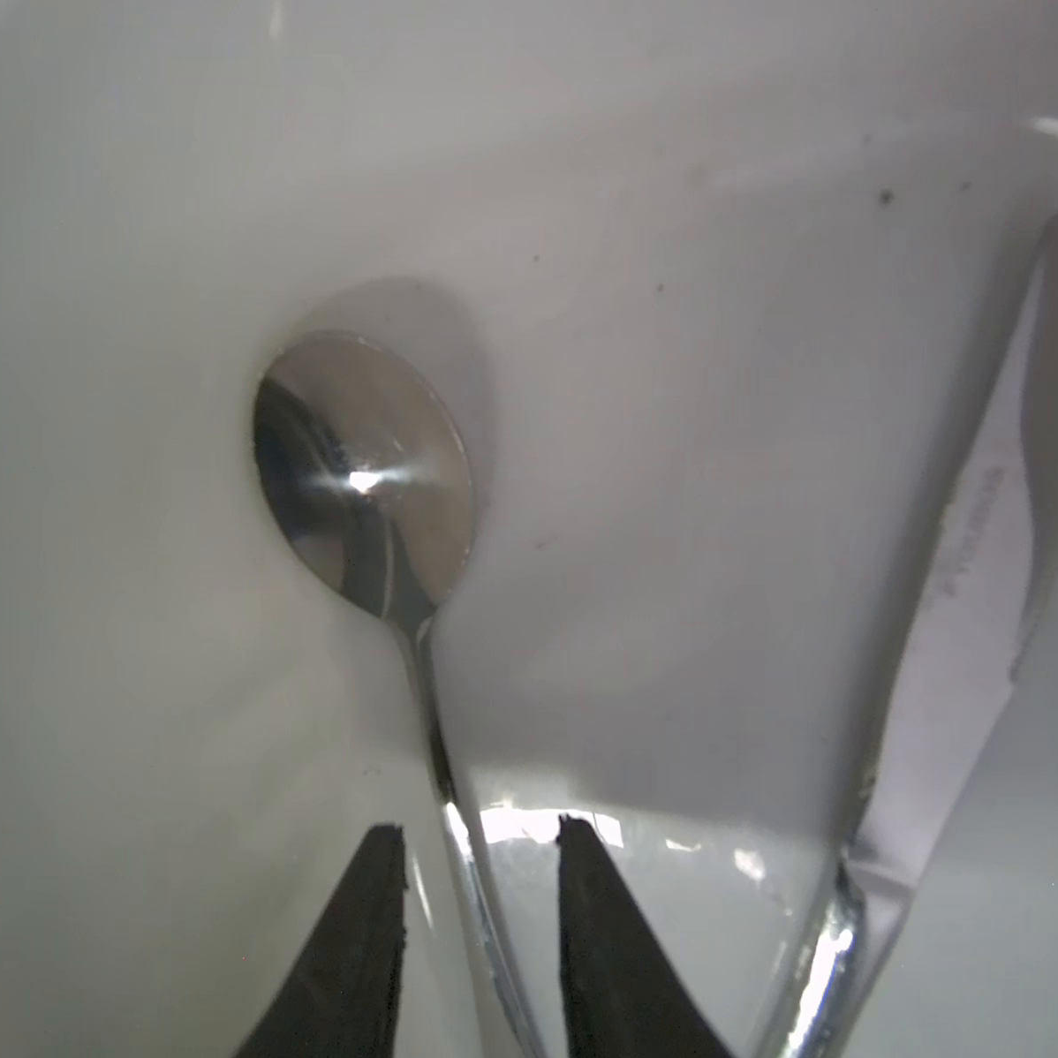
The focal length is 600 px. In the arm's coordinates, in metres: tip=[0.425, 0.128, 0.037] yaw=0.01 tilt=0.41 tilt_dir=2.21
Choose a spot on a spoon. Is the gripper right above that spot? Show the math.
Spoon: pixel (370, 477)
Spot straight below the gripper: (487, 789)
Offset right in the picture ≈ -0.020 m
Offset up in the picture ≈ 0.054 m
Picture right, in the arm's axes = (cos(yaw), sin(yaw)) = (cos(0.01), sin(0.01)) = (1.000, 0.010)
Picture up, in the arm's axes = (-sin(yaw), cos(yaw)) = (-0.010, 1.000)
Move = offset right · picture right + offset up · picture up = -0.020 · (1.000, 0.010) + 0.054 · (-0.010, 1.000) = (-0.021, 0.054) m
Goal = tip + move = (0.425, 0.128) + (-0.021, 0.054) = (0.404, 0.182) m
Distance to move = √((-0.021)² + 0.054²) = 0.058 m
Lined up (within 0.02 m)? 0.058 ≥ 0.02, so no
